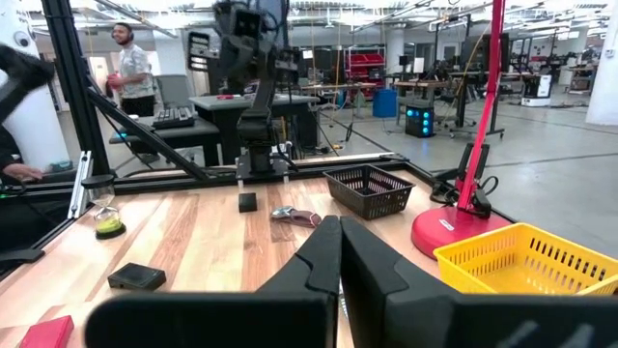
Question: Tell me how the hand must move, in its own frame, to be at the red block at x=56, y=333.
A: left: 10.3 inches, up: 7.7 inches, forward: 5.4 inches
B: right: 10.3 inches, down: 7.7 inches, forward: 5.4 inches
C: right: 10.3 inches, up: 7.7 inches, forward: 5.4 inches
D: left: 10.3 inches, down: 7.7 inches, forward: 5.4 inches
Answer: D

